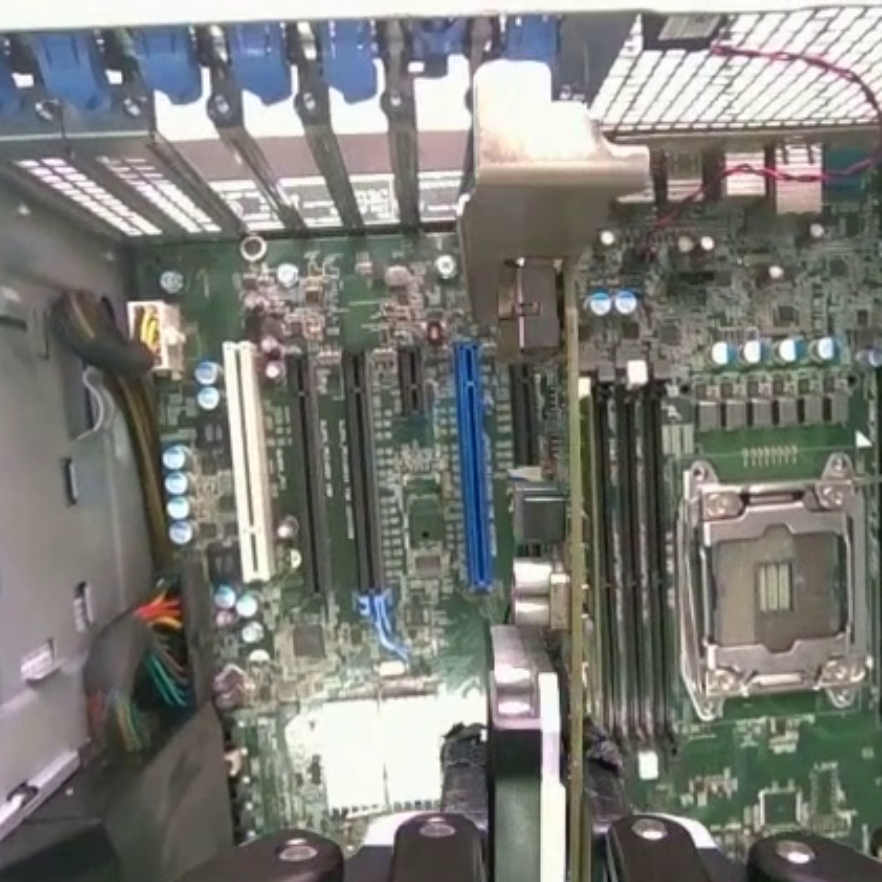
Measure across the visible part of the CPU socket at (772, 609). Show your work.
True span: about 8.2 cm
Endpoints: (767, 485), (777, 693)
Span in the image = sqrt((777 - 767)^2 + (693 - 485)^2) = 208 px
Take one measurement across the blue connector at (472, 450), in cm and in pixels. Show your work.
True span: about 9.2 cm
Endpoints: (466, 341), (481, 590)
Span in the image = sqrt((481 - 466)^2 + (590 - 341)^2) = 249 px
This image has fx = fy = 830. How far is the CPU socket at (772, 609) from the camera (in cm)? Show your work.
Distance from the camera = focal length * true span / span in the image = 830 * 8.2 / 208 = 32.7 cm
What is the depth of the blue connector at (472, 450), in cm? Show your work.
Distance from the camera = focal length * true span / span in the image = 830 * 9.2 / 249 = 30.7 cm
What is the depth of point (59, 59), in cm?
17.6
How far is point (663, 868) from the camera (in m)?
0.10
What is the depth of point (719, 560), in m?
0.32
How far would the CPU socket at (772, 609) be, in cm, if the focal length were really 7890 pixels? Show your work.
Distance from the camera = focal length * true span / span in the image = 7890 * 8.2 / 208 = 311.0 cm
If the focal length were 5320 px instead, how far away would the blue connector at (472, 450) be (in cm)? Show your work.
Distance from the camera = focal length * true span / span in the image = 5320 * 9.2 / 249 = 196.6 cm
